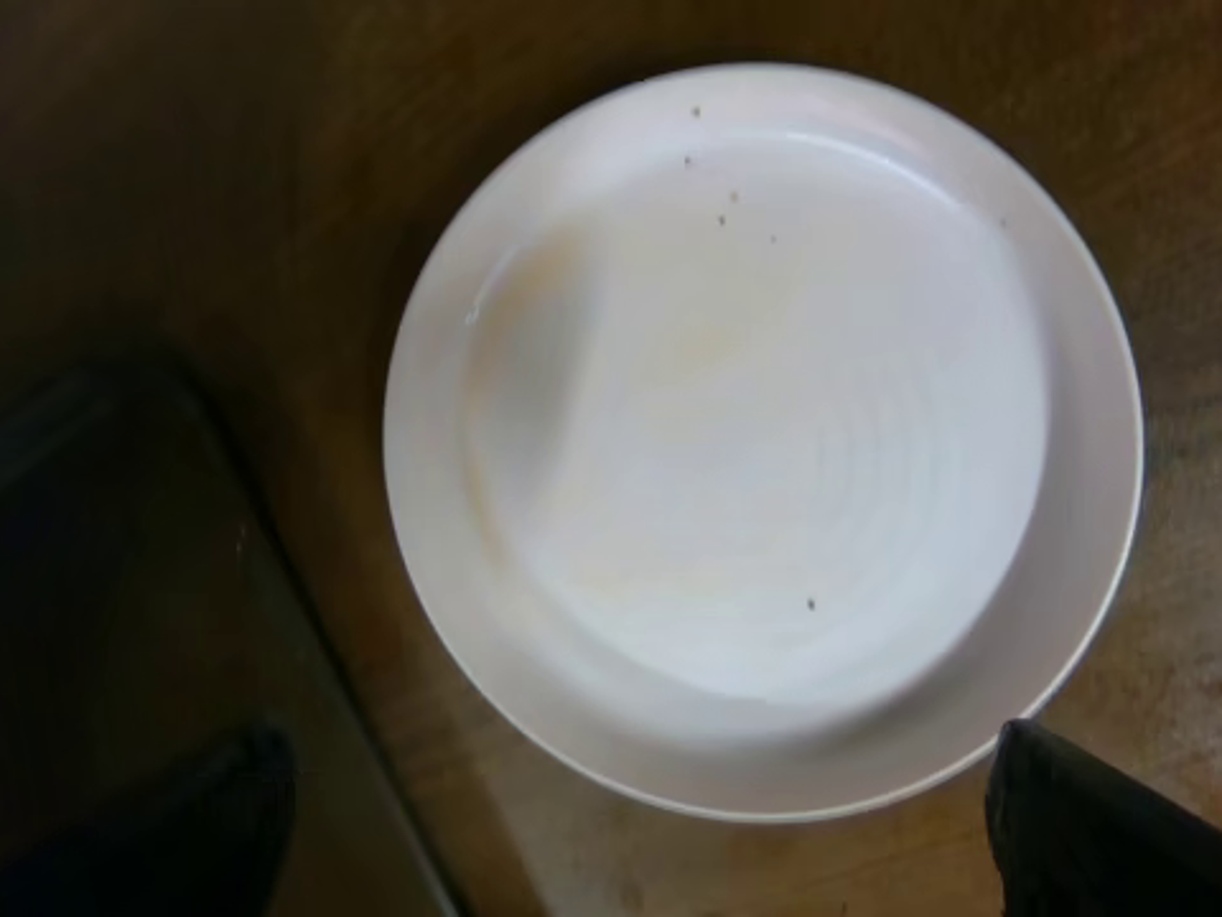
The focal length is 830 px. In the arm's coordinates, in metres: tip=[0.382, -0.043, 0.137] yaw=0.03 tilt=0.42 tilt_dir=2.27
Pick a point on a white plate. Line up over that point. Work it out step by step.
White plate: at (765, 406)
Where the gripper would land: (778, 530)
Offset right in the picture: about -0.004 m
Offset up in the picture: about 0.035 m
Picture right, in the arm's axes = (cos(yaw), sin(yaw)) = (cos(0.03), sin(0.03)) = (1.000, 0.030)
Picture up, in the arm's axes = (-sin(yaw), cos(yaw)) = (-0.030, 1.000)
Move = offset right * picture right + offset up * picture up = -0.004 * (1.000, 0.030) + 0.035 * (-0.030, 1.000) = (-0.005, 0.035) m
Target = tip + move = (0.382, -0.043) + (-0.005, 0.035) = (0.377, -0.008) m
Length of the move = sqrt((-0.005)^2 + 0.035^2) = 0.035 m
Lined up to begin with (within 0.02 m)? 0.035 >= 0.02, so no
